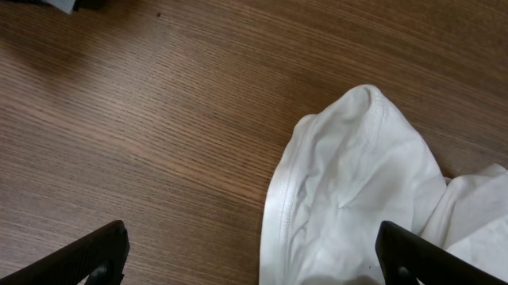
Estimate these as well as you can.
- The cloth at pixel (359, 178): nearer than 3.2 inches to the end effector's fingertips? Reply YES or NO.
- NO
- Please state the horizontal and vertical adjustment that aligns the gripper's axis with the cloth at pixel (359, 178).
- 3.1 inches right / 1.4 inches down
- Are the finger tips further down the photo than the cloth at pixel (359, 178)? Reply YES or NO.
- YES
